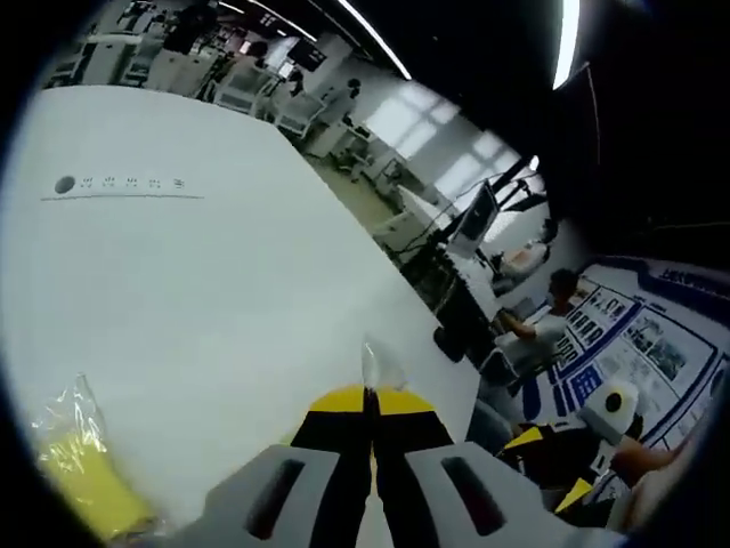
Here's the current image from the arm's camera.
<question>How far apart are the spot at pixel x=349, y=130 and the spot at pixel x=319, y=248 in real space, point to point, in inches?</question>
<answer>164.7 inches</answer>
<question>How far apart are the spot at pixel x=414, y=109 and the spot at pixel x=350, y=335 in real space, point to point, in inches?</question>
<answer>211.2 inches</answer>
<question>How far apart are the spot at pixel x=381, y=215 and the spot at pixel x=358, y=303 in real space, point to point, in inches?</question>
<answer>142.8 inches</answer>
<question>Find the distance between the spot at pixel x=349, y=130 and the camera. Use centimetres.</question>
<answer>377.2 centimetres</answer>
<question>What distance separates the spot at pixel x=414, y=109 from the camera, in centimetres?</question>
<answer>419.9 centimetres</answer>
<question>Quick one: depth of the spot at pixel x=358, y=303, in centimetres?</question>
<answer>41.4 centimetres</answer>
